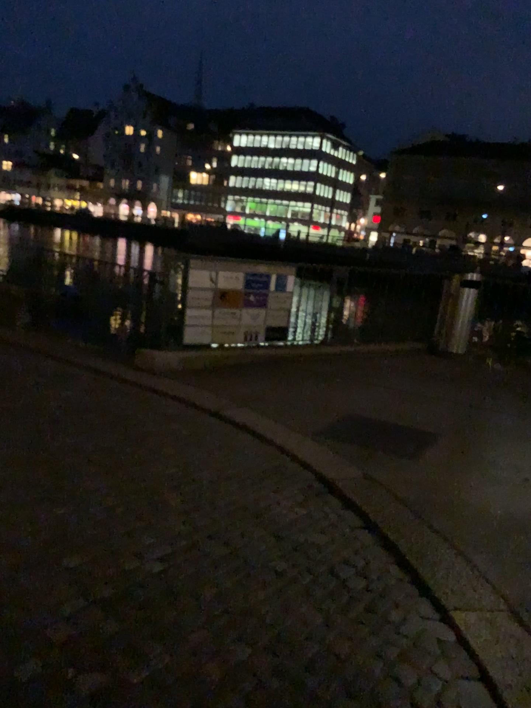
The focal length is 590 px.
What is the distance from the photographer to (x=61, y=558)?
2.46 m

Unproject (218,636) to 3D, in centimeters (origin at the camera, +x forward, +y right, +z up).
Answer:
(210, -16, -103)

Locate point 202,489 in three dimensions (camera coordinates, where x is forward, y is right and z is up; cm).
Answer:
(339, -36, -82)

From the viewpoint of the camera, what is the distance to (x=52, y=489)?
310 centimetres

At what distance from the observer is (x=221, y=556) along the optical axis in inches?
105

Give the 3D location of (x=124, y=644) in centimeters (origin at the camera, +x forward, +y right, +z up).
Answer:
(201, -47, -101)

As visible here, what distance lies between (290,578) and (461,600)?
0.73 meters

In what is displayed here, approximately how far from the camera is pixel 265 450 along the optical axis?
423cm

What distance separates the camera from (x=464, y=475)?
3.94m

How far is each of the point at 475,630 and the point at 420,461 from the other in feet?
6.17

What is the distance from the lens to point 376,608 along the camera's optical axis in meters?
2.40

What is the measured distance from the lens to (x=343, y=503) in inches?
136

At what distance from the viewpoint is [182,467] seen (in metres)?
3.69

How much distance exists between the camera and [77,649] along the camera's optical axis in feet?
6.38

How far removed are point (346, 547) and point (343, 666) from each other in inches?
35.5
